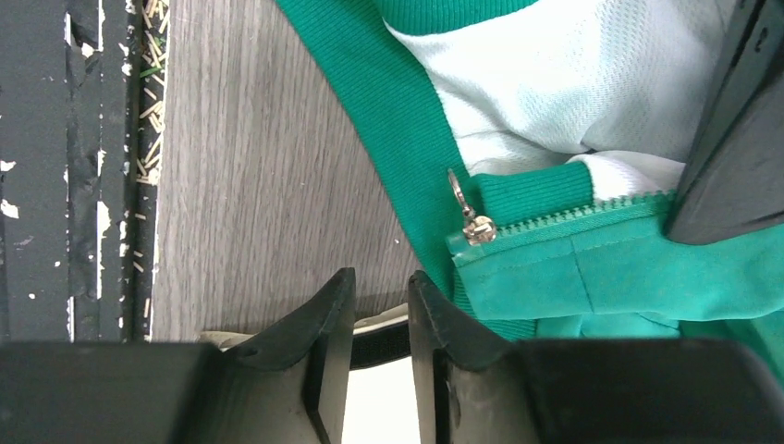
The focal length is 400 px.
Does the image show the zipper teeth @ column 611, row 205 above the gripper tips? yes
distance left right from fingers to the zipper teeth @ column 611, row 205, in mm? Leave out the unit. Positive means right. 84
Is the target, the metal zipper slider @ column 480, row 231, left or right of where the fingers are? right
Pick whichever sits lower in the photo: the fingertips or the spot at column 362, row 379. the spot at column 362, row 379
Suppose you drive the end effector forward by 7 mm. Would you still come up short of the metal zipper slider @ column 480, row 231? yes
